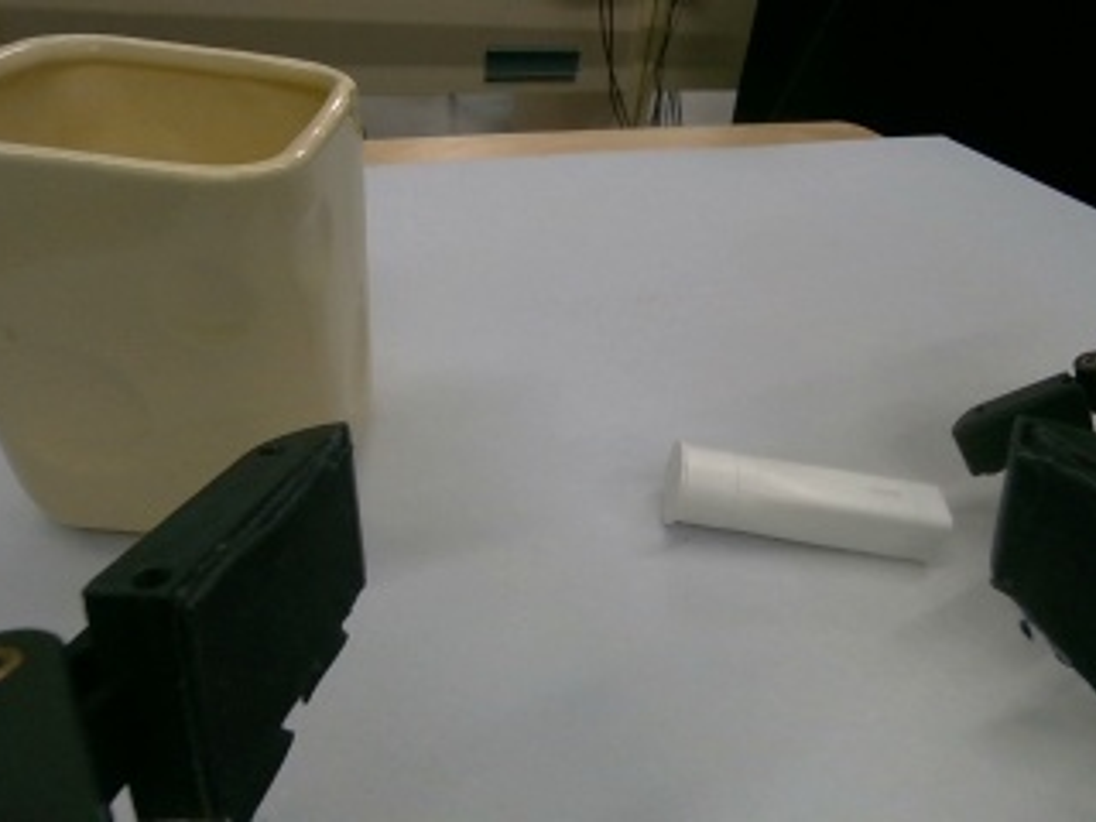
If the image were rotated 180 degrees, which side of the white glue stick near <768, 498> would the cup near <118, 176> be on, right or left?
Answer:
right
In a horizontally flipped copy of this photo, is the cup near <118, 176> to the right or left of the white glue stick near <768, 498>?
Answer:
right
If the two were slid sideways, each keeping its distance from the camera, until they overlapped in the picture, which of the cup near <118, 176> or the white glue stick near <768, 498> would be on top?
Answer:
the cup
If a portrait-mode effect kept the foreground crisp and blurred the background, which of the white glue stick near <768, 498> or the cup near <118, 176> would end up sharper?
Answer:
the cup
